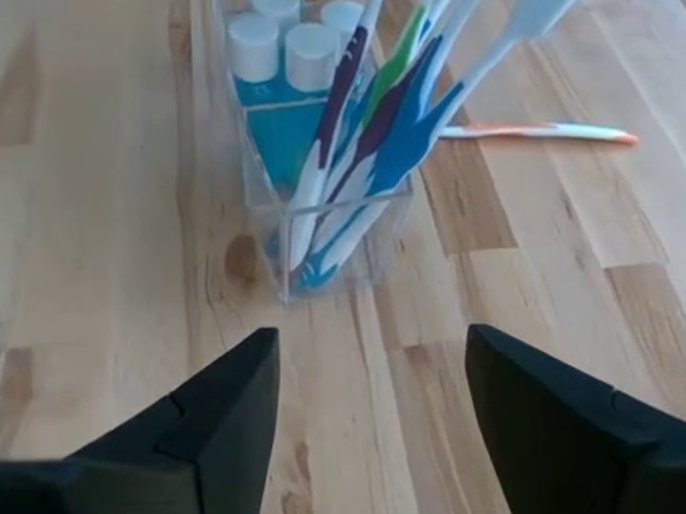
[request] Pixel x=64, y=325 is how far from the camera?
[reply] 9.7 in
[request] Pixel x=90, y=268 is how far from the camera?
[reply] 10.3 in
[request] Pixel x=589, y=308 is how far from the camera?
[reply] 11.0 in
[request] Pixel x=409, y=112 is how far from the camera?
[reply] 7.8 in
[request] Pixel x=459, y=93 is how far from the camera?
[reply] 6.9 in
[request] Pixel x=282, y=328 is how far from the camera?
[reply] 10.1 in
